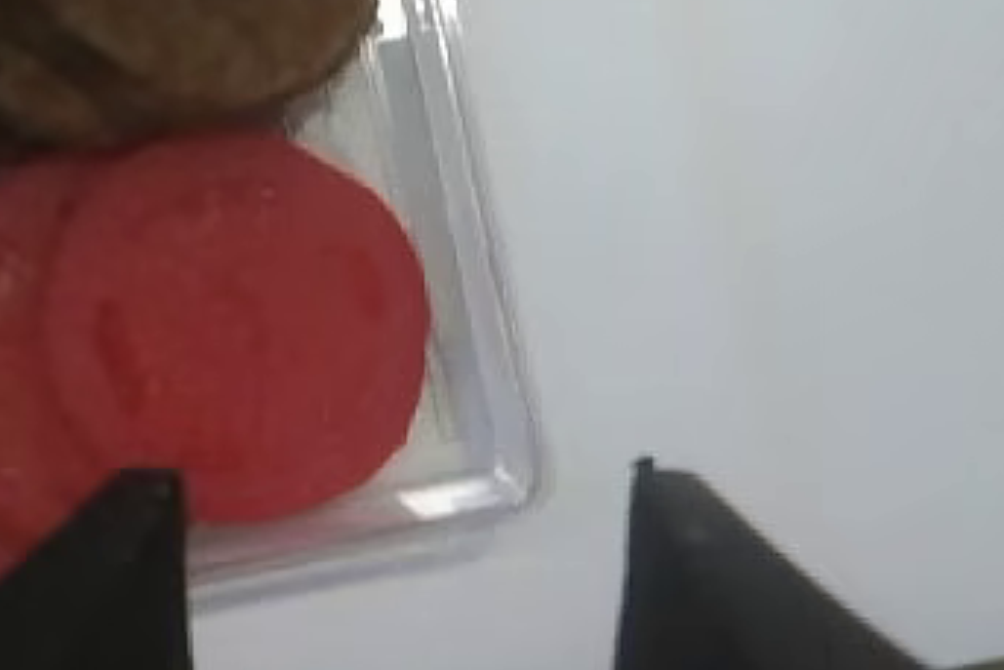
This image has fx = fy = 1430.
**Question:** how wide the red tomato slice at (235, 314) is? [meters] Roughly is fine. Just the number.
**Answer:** 0.08

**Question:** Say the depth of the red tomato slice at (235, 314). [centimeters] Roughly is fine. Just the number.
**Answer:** 29

